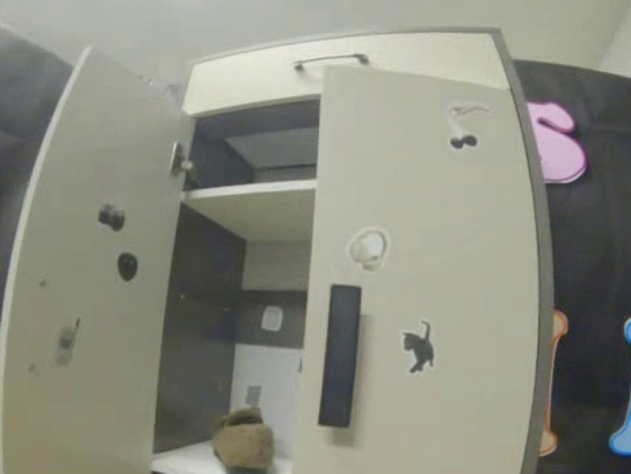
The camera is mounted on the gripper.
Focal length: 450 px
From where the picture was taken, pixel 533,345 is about 39.4 centimetres away.
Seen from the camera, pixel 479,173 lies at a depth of 46.5 centimetres.
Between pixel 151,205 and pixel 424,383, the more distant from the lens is pixel 151,205.
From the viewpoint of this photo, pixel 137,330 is 52.0 centimetres away.
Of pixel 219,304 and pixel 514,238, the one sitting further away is pixel 219,304.
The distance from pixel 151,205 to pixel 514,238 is 45.5 centimetres.
